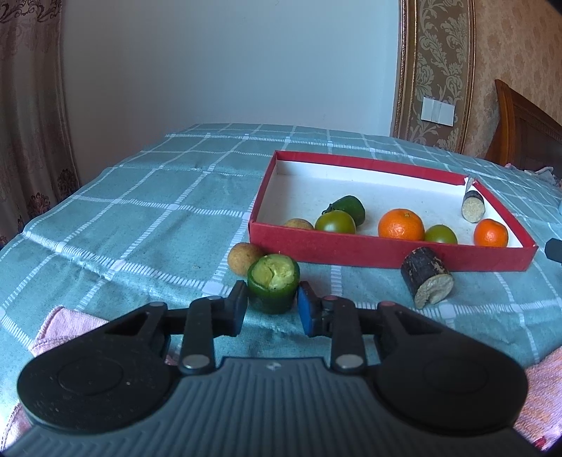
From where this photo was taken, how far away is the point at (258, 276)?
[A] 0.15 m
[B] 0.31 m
[A]
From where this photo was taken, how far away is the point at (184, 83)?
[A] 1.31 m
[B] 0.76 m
[B]
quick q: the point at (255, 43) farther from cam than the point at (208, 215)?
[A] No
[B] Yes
[B]
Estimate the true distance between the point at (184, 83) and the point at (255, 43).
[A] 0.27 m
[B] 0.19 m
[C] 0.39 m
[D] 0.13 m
[A]
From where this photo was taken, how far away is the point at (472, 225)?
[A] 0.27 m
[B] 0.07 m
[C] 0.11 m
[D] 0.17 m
[A]
